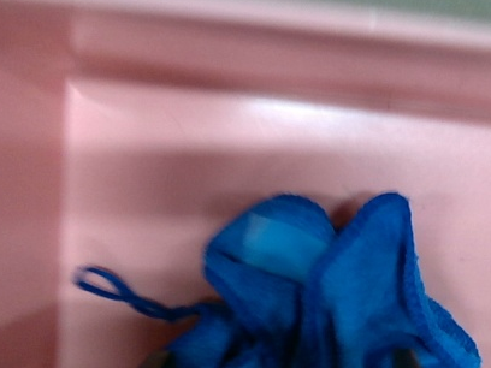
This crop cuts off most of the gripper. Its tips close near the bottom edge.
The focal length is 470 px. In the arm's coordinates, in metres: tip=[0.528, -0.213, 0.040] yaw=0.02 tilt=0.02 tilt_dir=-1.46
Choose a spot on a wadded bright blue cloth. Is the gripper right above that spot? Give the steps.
Wadded bright blue cloth: pixel (311, 357)
Going straight down, the gripper lands at: (286, 330)
Gap right in the image: about 0.010 m
Gap up in the image: about -0.007 m
Image right, in the arm's axes = (cos(yaw), sin(yaw)) = (cos(0.02), sin(0.02)) = (1.000, 0.020)
Image up, in the arm's axes = (-sin(yaw), cos(yaw)) = (-0.020, 1.000)
Move = gap right * image right + gap up * image up = 0.010 * (1.000, 0.020) + (-0.007) * (-0.020, 1.000) = (0.010, -0.007) m
New position = tip + move = (0.528, -0.213) + (0.010, -0.007) = (0.538, -0.220) m
Distance to move = sqrt(0.010^2 + (-0.007)^2) = 0.012 m
Lined up (within 0.02 m)? 0.012 < 0.02, so yes
